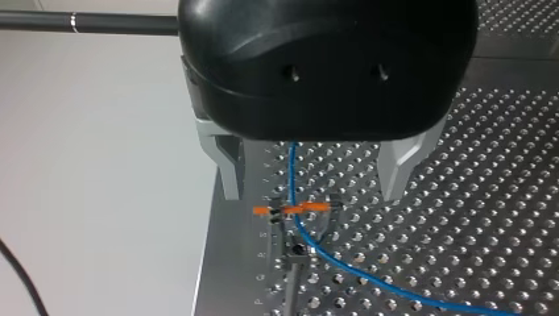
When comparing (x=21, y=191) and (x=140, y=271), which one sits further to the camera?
(x=21, y=191)

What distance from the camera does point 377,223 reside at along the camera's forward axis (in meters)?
0.36

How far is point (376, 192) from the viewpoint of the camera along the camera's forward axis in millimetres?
385

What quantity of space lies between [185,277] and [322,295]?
0.11 m

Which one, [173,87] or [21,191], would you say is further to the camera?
[173,87]

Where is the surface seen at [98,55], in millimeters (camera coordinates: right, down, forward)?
(-253, -156, 548)

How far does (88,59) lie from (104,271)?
334 millimetres

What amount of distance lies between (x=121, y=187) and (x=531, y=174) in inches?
16.19

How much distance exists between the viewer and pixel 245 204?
372 millimetres

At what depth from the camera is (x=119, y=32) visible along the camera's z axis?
61.8 cm

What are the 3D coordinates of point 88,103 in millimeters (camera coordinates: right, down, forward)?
(-232, -80, 479)

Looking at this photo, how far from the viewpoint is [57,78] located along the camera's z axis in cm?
50.9

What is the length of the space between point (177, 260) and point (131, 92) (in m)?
0.25

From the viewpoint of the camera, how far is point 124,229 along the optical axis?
1.187ft

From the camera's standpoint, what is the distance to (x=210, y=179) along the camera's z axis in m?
0.40

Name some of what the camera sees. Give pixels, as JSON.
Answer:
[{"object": "orange-tabbed clip", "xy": [294, 210]}]

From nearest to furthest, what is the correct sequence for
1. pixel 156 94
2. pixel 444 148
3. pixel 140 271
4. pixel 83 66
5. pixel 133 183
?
pixel 140 271
pixel 133 183
pixel 444 148
pixel 156 94
pixel 83 66

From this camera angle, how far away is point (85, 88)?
49.7 centimetres
